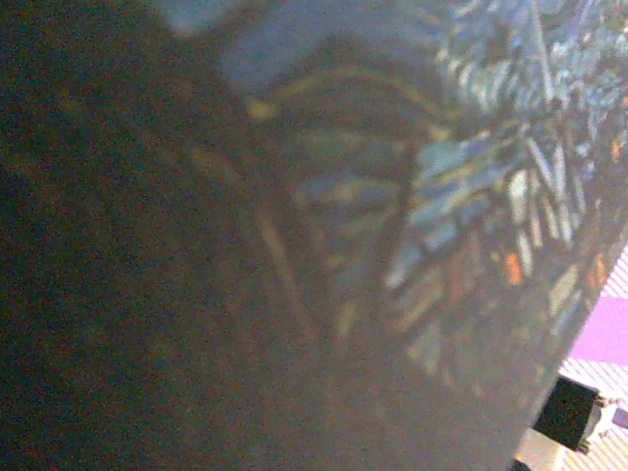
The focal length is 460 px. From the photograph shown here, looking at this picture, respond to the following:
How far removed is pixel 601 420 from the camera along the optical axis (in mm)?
167

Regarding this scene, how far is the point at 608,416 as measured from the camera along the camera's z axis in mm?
171

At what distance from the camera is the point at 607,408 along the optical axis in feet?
0.552

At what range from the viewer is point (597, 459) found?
60.4 centimetres

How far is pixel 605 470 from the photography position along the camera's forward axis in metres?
0.600
